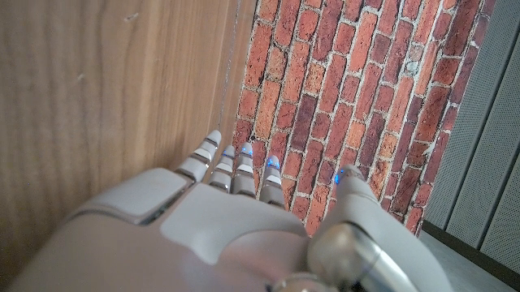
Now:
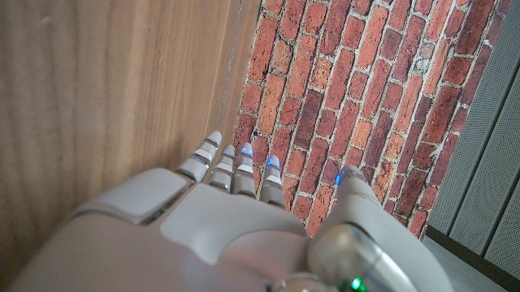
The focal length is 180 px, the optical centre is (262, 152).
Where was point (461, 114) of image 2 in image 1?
[451, 113]
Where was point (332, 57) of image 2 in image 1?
[325, 62]
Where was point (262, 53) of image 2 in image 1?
[257, 60]
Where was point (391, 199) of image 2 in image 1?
[387, 197]
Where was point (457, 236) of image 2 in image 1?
[454, 230]
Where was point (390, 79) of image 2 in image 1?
[381, 82]
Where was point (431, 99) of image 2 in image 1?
[422, 99]
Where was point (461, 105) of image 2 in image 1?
[451, 104]
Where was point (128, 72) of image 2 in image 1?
[139, 102]
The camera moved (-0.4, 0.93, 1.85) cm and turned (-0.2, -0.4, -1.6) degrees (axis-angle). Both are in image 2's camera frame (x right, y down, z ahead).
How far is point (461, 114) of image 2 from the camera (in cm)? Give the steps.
In image 1: (451, 113)
Lens distortion: small
Without the rotation = (451, 113) rotated by (0.2, 0.4, 1.6) degrees = (455, 117)
Parallax in x = 455 - 461 = -6 px, too small to triangulate
Estimated depth ≈ 64.1 cm
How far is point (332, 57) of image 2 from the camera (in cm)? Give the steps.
In image 1: (325, 62)
Lens distortion: small, but non-square pixels can throw off triangulation
Estimated depth ≈ 60.6 cm
